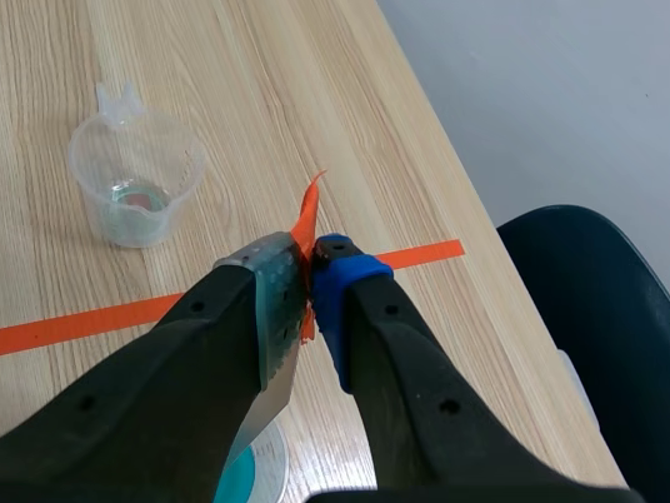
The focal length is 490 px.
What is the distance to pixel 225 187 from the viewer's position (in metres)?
0.484

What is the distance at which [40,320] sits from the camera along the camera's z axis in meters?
0.375

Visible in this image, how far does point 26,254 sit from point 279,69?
33.9 centimetres

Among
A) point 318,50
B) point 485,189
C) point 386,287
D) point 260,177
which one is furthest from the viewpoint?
point 485,189

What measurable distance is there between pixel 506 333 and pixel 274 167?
30.8cm

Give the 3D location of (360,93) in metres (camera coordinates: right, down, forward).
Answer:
(0.033, -0.200, 0.614)

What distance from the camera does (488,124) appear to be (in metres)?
1.065

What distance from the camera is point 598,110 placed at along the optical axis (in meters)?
0.958

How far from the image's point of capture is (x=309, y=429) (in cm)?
40.9

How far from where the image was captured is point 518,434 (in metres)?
0.476

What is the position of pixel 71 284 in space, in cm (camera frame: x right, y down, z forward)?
(-20.8, 2.6, 39.4)

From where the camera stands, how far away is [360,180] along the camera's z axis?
21.61 inches

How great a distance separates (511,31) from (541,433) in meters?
0.723

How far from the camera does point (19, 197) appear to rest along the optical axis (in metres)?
0.410

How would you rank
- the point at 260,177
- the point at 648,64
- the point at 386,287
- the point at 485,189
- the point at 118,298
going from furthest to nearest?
the point at 485,189 > the point at 648,64 > the point at 260,177 > the point at 118,298 > the point at 386,287

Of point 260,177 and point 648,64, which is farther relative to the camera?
point 648,64

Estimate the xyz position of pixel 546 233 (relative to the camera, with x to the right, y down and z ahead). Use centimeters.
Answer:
(25.7, -2.2, 58.1)

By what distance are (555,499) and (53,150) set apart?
490 mm

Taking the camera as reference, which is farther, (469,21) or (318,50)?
(469,21)

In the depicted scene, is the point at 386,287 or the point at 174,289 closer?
the point at 386,287

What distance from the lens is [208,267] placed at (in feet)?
1.448

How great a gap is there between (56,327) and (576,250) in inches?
20.90

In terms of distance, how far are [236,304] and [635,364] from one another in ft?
1.869
